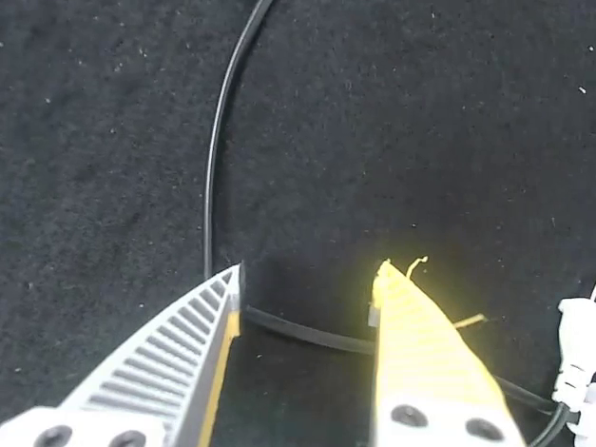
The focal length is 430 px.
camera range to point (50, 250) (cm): 13
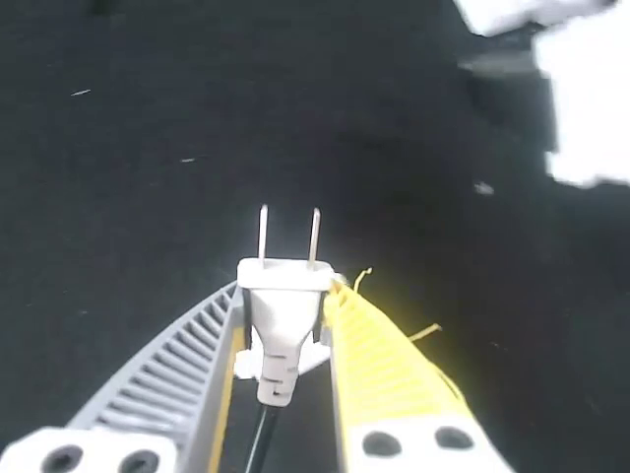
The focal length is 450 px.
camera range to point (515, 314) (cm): 21
